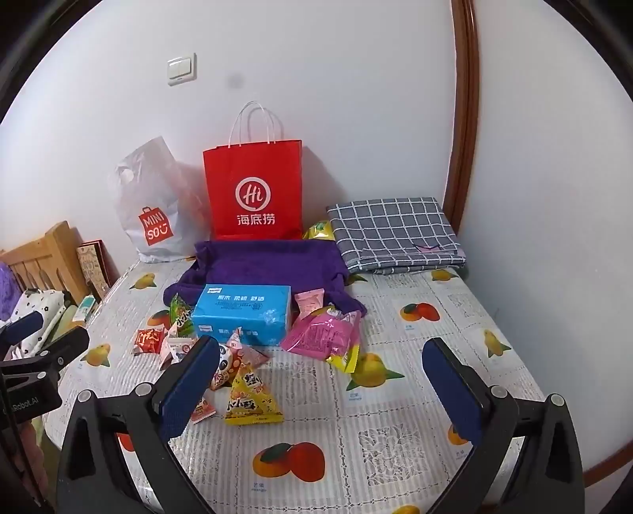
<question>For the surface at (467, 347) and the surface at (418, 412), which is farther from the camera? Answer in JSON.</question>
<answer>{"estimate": "surface at (467, 347)"}</answer>
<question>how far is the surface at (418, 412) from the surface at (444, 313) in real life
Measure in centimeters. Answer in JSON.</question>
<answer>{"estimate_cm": 22.6}</answer>
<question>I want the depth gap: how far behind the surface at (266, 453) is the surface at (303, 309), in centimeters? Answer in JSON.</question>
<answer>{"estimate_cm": 17.5}</answer>
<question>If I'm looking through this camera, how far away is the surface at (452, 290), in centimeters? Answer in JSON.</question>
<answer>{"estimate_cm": 49.5}</answer>
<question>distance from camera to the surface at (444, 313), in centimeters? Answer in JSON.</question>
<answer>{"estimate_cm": 43.3}</answer>
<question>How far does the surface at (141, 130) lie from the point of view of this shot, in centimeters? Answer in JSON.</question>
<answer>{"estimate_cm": 48.5}</answer>
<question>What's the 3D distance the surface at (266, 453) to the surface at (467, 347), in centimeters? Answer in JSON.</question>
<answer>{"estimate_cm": 35.6}</answer>
